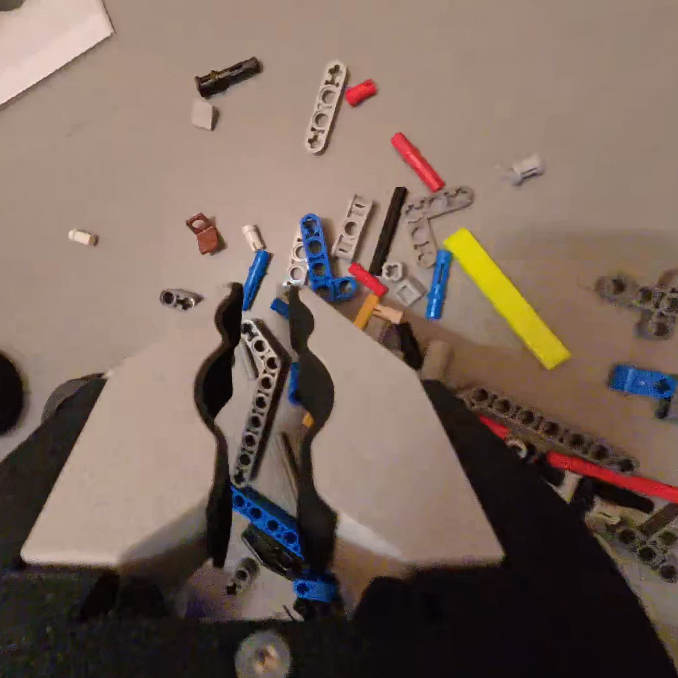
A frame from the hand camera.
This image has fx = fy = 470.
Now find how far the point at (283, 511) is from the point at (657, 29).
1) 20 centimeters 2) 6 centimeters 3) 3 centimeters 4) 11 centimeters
1
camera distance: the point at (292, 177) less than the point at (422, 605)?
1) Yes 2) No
2
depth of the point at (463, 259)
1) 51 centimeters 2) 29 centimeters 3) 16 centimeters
3
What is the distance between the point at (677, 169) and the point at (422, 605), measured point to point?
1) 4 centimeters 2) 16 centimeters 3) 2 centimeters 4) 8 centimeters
2
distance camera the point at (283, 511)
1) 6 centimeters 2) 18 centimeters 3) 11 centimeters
2
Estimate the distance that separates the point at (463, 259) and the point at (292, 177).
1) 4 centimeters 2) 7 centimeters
2
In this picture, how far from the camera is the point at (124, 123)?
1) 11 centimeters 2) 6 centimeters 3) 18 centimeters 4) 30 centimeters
3
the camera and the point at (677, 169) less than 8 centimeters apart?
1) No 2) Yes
1
